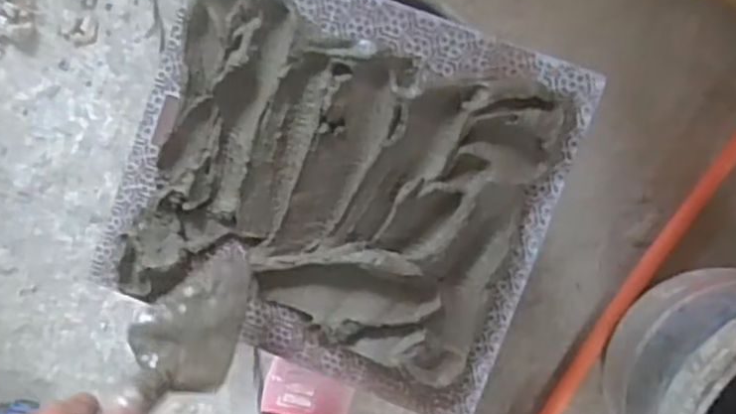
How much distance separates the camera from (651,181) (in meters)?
0.904

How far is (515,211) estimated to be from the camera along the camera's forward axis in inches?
22.96

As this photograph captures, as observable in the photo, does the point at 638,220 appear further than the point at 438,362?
Yes

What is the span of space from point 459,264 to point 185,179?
0.758ft

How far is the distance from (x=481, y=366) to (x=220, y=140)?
275mm

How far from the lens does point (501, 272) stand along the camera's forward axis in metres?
0.587

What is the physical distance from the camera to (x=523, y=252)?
58.9 centimetres

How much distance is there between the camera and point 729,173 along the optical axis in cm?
89.2

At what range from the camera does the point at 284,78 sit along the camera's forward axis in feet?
1.934

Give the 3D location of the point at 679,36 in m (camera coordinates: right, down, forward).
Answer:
(0.365, -0.201, 0.899)

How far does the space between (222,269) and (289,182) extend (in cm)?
8.8

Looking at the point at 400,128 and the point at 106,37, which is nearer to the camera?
the point at 400,128

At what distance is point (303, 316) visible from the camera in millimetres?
602

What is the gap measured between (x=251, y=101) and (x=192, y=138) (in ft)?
0.191

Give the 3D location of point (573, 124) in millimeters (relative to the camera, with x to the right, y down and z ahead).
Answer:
(155, -63, 578)

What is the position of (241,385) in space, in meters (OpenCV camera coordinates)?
(-0.161, 0.228, 0.957)

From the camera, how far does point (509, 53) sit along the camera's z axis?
58.2cm

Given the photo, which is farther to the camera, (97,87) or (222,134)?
(97,87)

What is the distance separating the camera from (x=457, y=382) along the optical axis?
1.979ft

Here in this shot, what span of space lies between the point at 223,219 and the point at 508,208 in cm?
22.4

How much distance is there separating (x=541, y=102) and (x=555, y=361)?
437 mm
